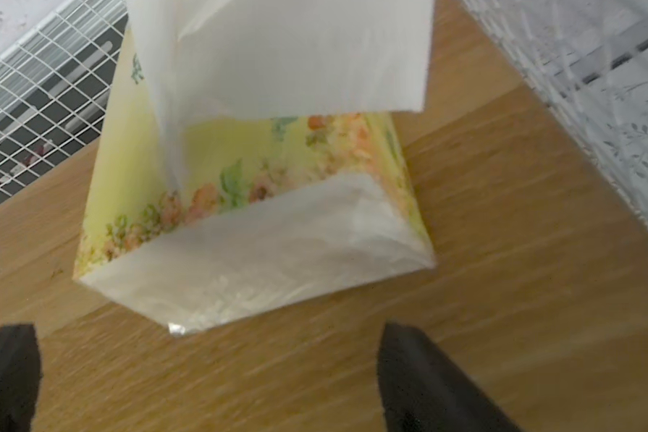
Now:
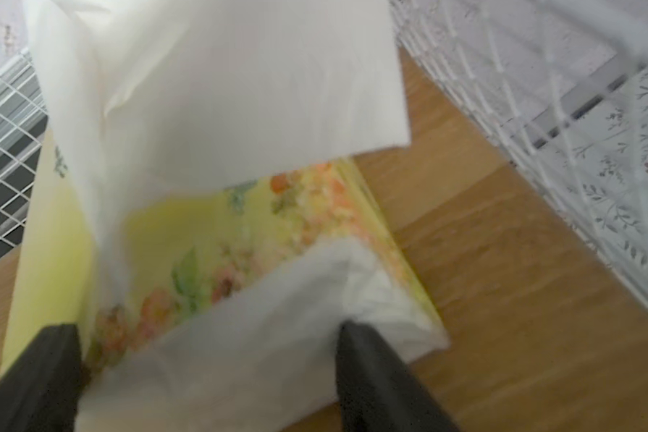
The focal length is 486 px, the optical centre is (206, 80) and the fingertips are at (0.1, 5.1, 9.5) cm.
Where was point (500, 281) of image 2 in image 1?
[505, 177]
